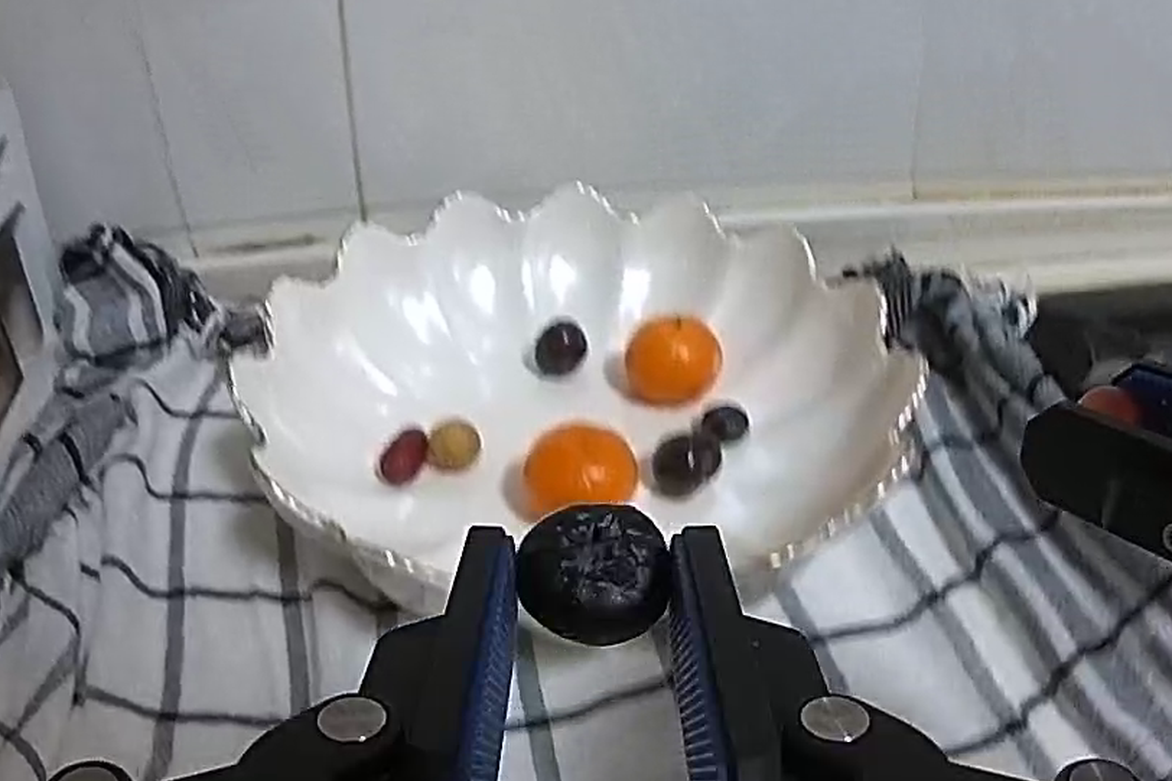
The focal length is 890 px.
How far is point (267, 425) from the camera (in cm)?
33.0
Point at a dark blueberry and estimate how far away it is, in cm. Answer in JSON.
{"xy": [588, 572], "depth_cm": 11.6}
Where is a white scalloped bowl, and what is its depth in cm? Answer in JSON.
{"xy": [420, 331], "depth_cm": 43.6}
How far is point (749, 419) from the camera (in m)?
0.400
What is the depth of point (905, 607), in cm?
32.2
